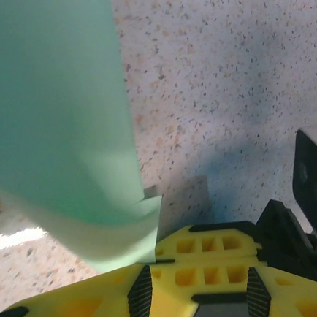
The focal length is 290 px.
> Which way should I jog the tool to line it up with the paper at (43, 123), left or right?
Left
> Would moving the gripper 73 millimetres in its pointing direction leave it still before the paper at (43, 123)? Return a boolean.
False
